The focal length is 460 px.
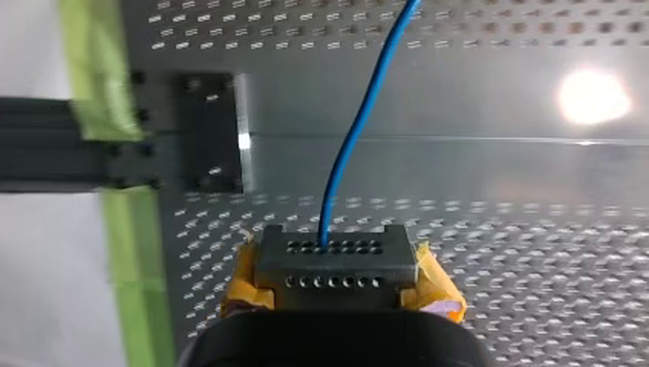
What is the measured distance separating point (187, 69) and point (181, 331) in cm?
24.0

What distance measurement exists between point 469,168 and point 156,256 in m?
0.282

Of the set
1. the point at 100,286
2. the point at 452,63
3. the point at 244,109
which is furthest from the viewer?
the point at 100,286

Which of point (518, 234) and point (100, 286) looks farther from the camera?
point (100, 286)

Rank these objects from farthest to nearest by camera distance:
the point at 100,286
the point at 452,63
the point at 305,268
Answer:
the point at 100,286
the point at 452,63
the point at 305,268

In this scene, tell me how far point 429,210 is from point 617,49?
17.6 cm

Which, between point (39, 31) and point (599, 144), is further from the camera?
point (39, 31)

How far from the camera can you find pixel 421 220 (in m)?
0.380

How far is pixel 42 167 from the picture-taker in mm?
413

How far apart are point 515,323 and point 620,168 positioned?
15.0cm

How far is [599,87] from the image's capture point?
33.7 centimetres

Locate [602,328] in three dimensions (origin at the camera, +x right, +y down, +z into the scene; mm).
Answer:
(229, 110, 385)

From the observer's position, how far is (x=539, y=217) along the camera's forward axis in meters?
0.367

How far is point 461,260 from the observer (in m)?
0.384

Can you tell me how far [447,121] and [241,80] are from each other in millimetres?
165

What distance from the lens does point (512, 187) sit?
363 millimetres

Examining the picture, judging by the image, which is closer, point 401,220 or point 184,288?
point 401,220

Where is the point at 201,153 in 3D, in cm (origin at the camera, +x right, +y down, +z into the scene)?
(-10.4, -3.6, 38.4)

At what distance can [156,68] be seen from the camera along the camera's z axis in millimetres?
371

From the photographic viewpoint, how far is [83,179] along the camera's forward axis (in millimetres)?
410

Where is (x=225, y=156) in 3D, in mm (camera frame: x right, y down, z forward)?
(-84, -33, 382)

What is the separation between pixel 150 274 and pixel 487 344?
30.7cm

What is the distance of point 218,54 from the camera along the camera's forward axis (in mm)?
363
